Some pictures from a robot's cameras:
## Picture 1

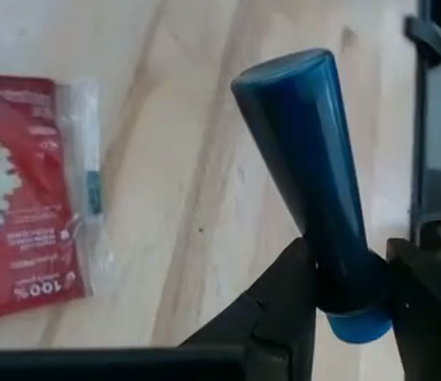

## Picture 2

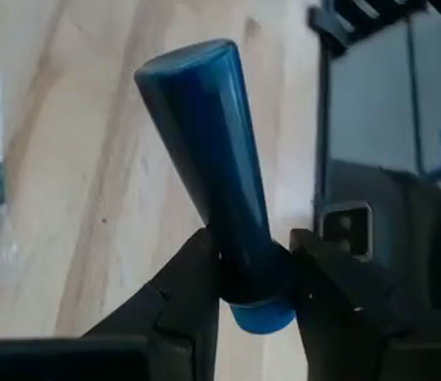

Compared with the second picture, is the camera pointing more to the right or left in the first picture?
left

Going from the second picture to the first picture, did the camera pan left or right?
left

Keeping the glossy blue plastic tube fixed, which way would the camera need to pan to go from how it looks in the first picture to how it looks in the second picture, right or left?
right

